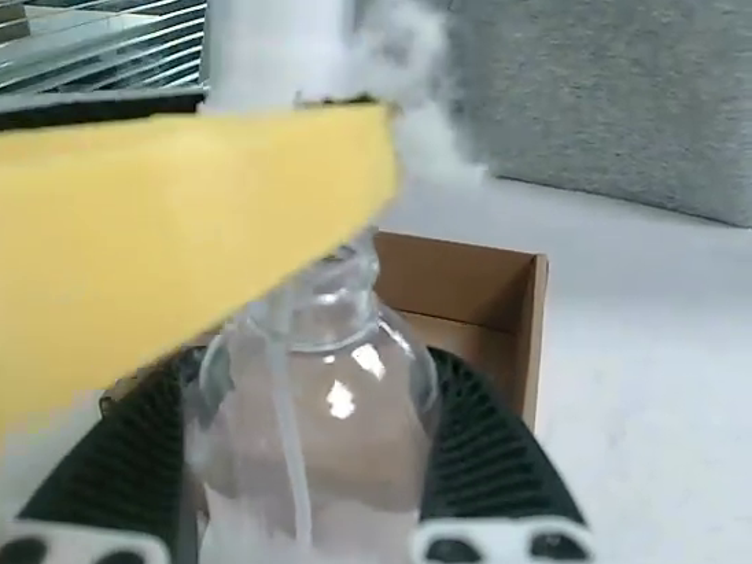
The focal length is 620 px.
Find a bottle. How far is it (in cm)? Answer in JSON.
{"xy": [362, 387], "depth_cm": 9.9}
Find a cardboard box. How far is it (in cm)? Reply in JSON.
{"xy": [472, 299], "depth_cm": 35.2}
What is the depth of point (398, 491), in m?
0.10
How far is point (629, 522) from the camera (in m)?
0.26
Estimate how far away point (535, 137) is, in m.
0.47
